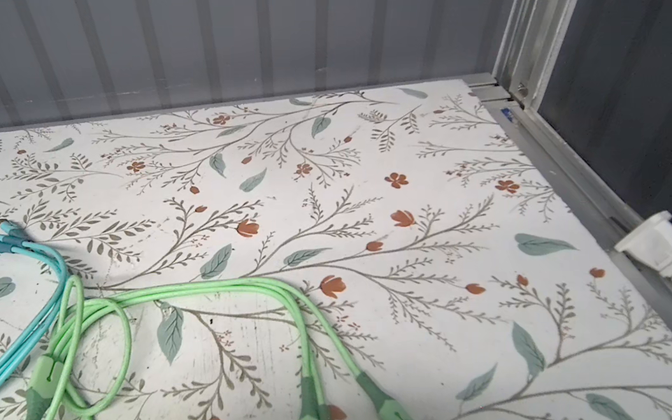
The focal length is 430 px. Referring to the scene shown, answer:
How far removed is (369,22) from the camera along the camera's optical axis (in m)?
0.446

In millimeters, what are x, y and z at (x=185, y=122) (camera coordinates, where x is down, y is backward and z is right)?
(-78, -395, -145)

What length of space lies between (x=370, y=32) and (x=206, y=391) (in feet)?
1.194

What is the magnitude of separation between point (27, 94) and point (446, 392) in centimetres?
47.2

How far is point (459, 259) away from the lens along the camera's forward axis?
281mm

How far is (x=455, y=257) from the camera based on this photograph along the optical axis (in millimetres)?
282

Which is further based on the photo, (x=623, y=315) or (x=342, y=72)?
(x=342, y=72)

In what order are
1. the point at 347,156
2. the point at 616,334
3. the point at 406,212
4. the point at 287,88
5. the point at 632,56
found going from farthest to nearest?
1. the point at 287,88
2. the point at 632,56
3. the point at 347,156
4. the point at 406,212
5. the point at 616,334

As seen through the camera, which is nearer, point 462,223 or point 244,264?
point 244,264

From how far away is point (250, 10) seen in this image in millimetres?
414

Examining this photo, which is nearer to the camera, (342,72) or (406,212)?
(406,212)

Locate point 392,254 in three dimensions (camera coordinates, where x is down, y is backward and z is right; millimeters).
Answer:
(27, -283, 32)

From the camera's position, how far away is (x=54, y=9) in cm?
37.3

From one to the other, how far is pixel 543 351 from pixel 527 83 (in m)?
0.321

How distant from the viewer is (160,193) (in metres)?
0.320

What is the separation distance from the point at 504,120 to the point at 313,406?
31.7cm

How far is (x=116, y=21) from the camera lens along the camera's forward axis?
39.1cm

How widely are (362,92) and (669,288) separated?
26.7 centimetres

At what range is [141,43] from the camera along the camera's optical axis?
408 mm

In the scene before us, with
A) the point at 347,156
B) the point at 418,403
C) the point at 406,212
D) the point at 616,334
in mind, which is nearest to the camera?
the point at 418,403

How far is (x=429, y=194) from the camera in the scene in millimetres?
325

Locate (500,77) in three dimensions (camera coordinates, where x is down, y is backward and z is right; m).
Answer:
(-0.128, -0.500, 0.165)

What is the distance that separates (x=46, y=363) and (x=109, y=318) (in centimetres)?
4.7
